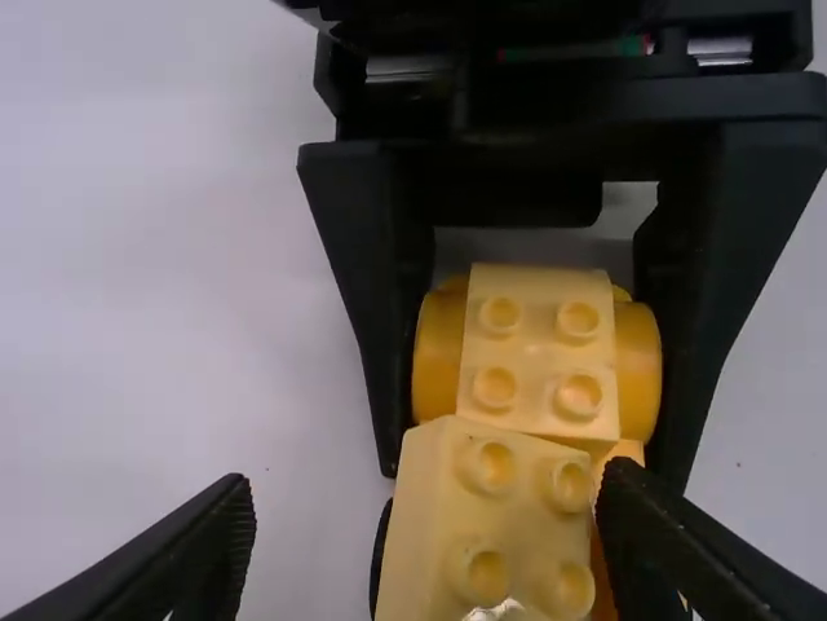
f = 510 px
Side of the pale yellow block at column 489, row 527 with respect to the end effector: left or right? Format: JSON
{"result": "right"}
